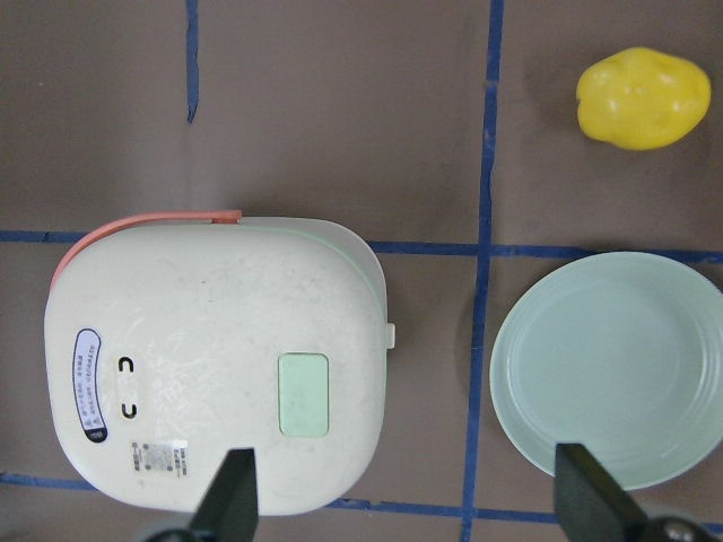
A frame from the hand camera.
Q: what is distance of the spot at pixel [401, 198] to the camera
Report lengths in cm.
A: Maybe 43.2 centimeters.
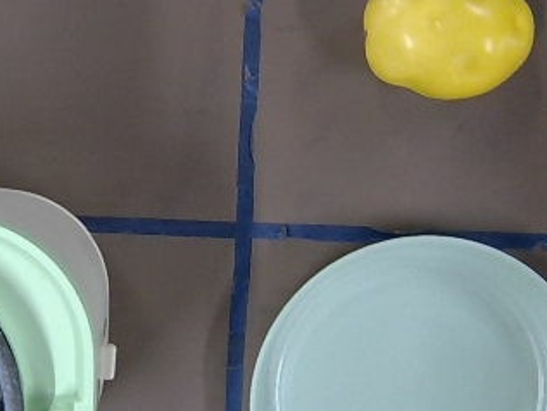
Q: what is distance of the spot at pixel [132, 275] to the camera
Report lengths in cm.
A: Maybe 47.5 centimeters.
